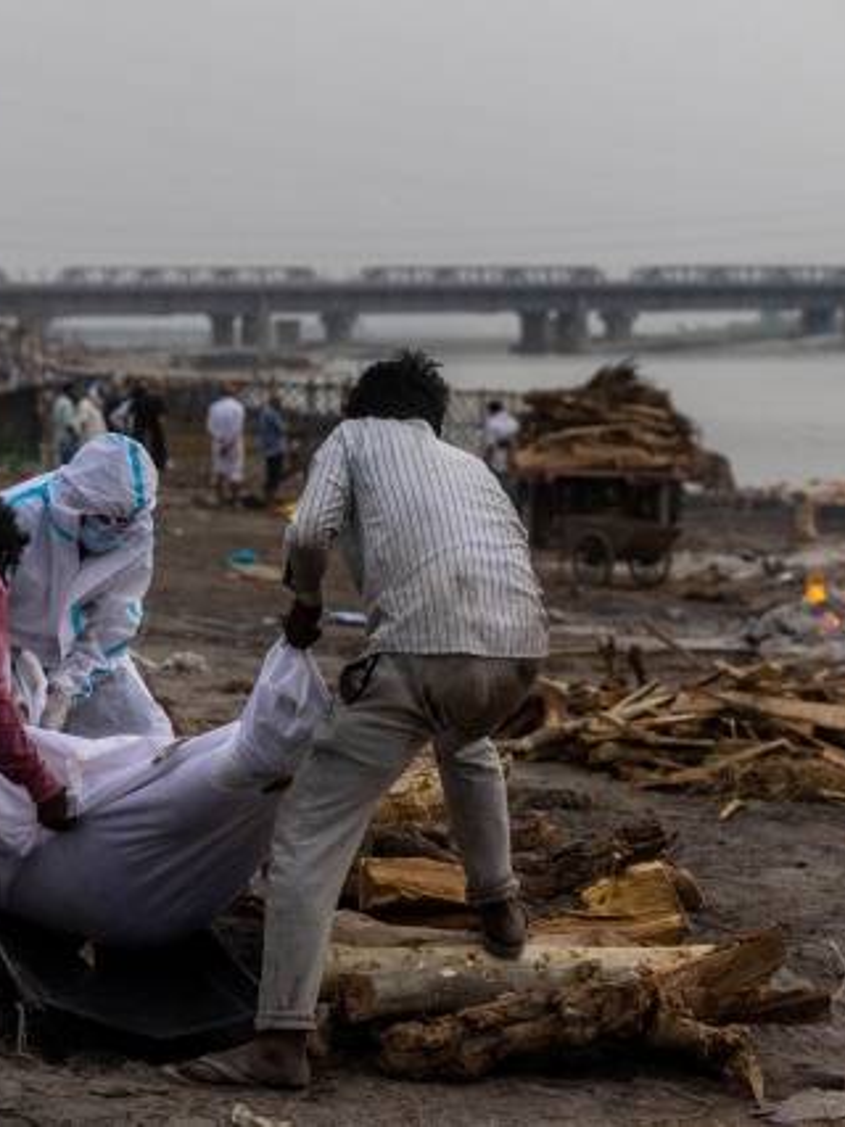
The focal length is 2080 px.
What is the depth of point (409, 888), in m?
6.859
